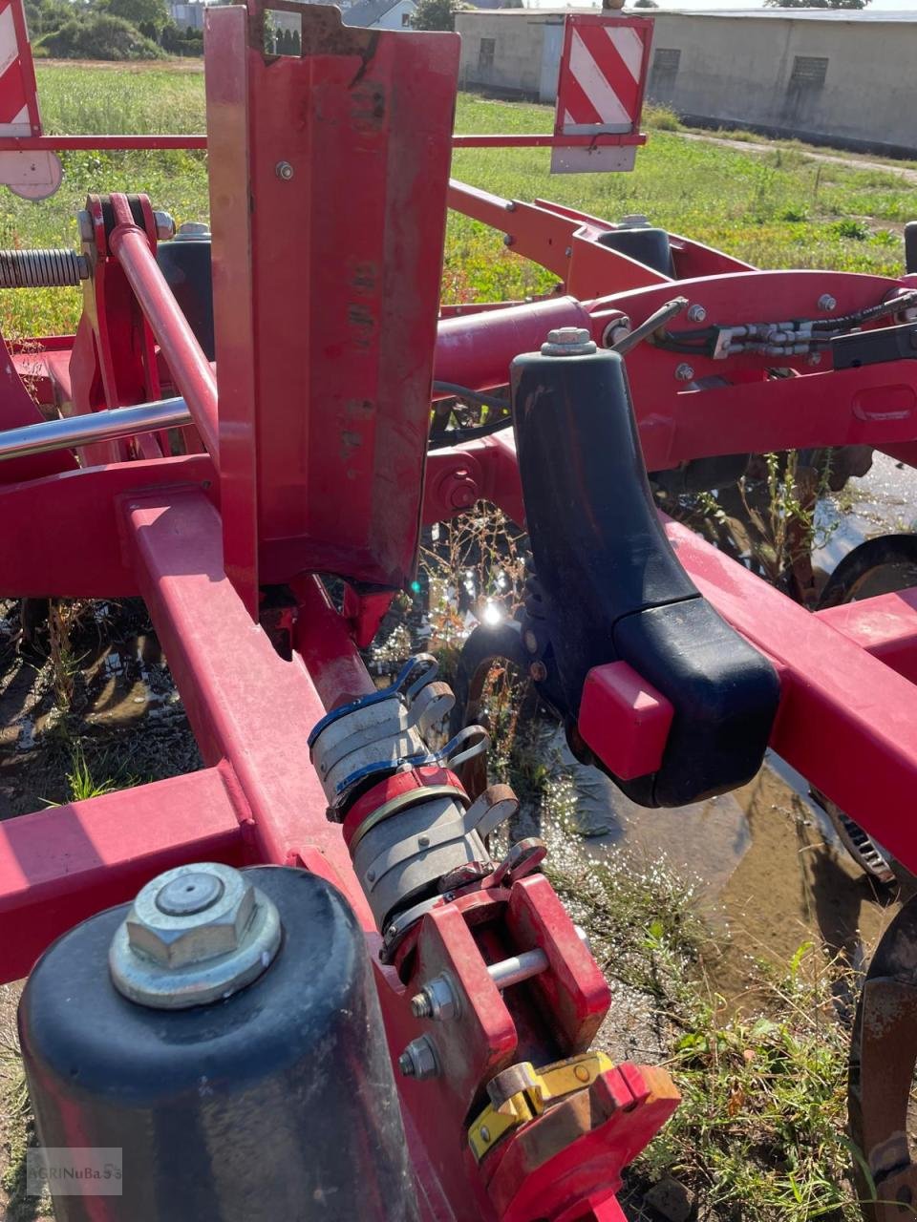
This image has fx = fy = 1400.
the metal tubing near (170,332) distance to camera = 7.6 feet.
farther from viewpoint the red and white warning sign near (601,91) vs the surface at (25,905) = The red and white warning sign near (601,91).
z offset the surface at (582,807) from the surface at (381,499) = 3.9 feet.
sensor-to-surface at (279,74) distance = 5.3 feet.
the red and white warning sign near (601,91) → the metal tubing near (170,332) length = 9.2 feet.
